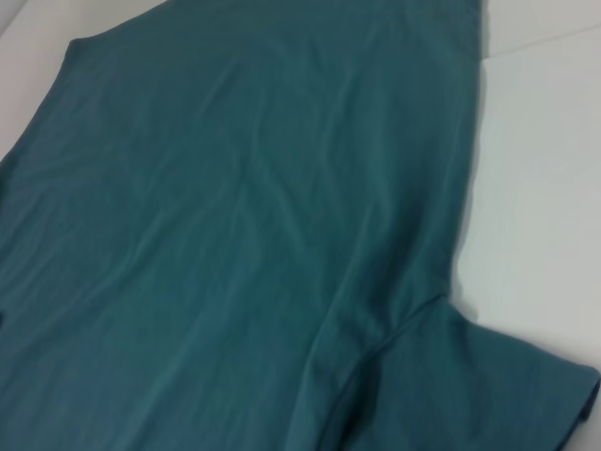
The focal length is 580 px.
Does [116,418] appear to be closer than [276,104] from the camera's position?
Yes

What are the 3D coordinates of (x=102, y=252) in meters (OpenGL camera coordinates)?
(-0.150, -0.020, -0.443)

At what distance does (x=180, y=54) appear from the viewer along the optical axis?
23.00 inches

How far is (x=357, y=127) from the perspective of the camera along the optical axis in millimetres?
373

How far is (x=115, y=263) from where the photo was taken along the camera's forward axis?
0.42 m

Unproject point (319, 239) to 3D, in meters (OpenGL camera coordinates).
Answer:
(0.011, -0.008, -0.329)

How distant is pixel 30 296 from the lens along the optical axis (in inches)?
18.03

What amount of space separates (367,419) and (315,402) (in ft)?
0.09

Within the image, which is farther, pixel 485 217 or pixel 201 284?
pixel 201 284

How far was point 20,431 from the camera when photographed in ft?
1.21

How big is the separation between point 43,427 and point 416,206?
0.26m

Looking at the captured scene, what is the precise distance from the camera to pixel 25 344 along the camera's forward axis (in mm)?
423

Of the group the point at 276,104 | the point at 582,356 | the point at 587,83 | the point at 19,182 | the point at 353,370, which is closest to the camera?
the point at 582,356

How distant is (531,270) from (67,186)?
42.7 centimetres

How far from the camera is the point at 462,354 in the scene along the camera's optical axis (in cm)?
24.7

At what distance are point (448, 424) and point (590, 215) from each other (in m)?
0.11

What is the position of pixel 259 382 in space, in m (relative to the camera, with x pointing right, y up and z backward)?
(-0.020, -0.079, -0.292)

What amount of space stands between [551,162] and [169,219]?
25.8 cm

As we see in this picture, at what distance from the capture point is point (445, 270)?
0.907 feet

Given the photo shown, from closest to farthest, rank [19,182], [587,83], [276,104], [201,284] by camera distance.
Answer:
[587,83] → [201,284] → [276,104] → [19,182]

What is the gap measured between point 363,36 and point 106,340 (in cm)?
28.1

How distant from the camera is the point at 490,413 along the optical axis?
8.93 inches

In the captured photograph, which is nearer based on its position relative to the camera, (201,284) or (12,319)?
(201,284)
